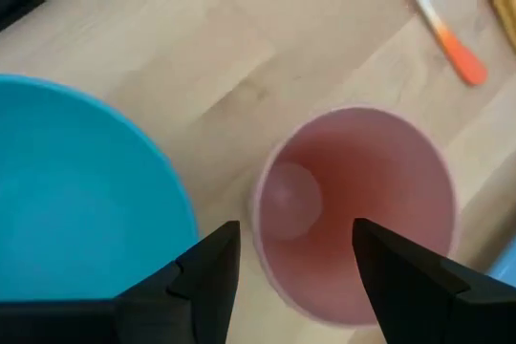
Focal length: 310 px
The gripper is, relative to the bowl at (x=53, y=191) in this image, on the right.
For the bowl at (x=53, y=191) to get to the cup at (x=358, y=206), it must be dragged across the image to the right.
